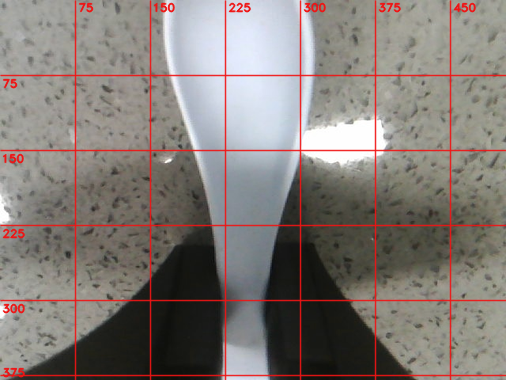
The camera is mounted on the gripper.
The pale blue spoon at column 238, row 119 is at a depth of 10.6 centimeters.
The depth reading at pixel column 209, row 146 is 10.9 centimeters.
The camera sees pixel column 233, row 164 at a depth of 10.8 centimeters.
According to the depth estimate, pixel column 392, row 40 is 11.3 centimeters from the camera.
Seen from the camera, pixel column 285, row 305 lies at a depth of 8.3 centimeters.
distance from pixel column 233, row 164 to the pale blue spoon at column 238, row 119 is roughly 1.2 centimeters
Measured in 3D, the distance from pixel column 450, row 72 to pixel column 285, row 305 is 8.4 centimeters.
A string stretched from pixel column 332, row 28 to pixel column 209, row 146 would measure 4.9 centimeters.
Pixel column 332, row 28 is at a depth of 11.2 centimeters.
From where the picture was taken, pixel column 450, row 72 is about 11.5 centimeters away.
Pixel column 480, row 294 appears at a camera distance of 13.5 centimeters.
